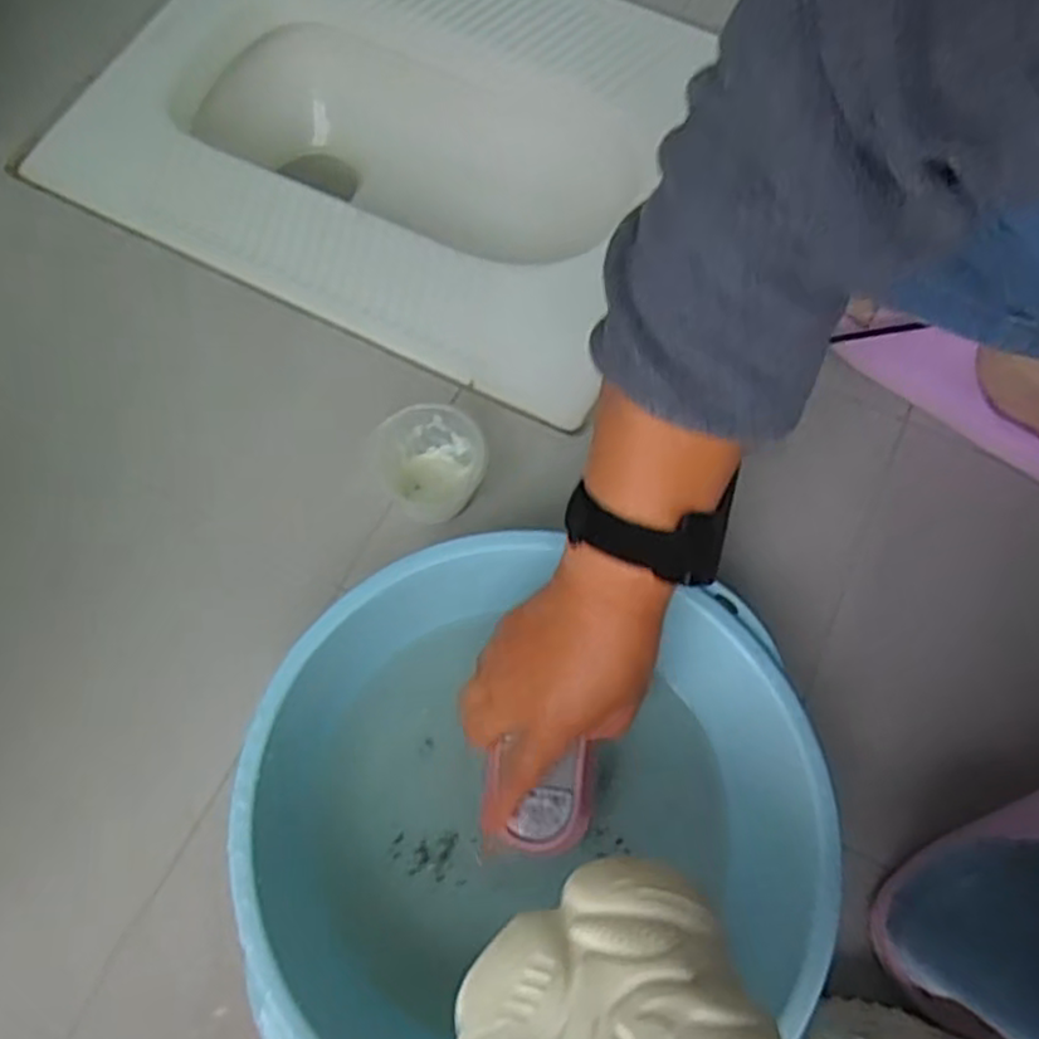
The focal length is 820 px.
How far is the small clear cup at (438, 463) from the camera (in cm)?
55.0
